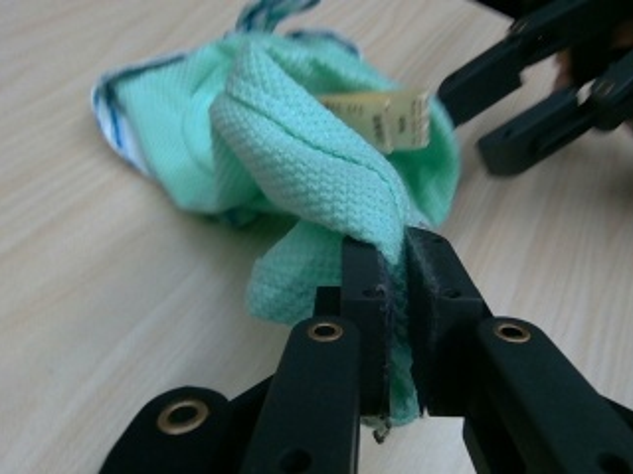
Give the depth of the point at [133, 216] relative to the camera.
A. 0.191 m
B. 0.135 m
A
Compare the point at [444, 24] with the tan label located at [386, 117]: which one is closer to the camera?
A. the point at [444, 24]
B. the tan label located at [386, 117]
B
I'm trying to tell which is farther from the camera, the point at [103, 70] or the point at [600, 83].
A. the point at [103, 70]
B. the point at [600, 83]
A
